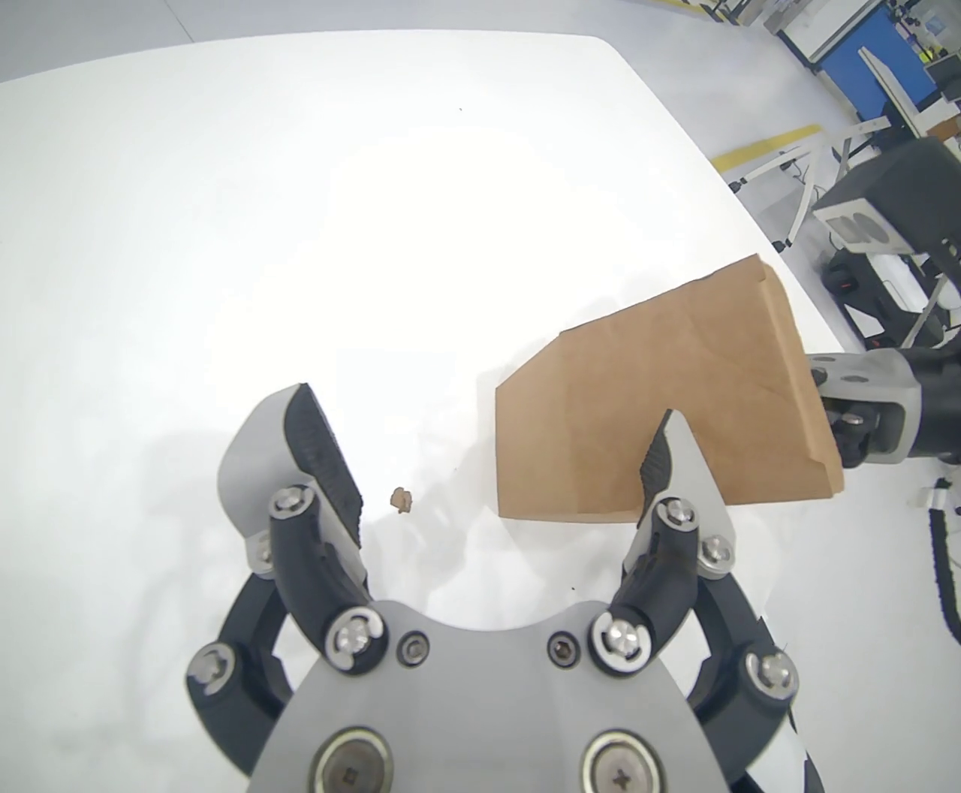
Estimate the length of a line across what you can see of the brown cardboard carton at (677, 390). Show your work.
Real size ≈ 14.7 cm
Edge pixels: (495, 413), (809, 374)
Size in pixels = √((809 − 495)² + (413 − 374)²) = 316 px
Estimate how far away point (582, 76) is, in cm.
41.2
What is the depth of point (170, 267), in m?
0.177
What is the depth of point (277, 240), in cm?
20.6
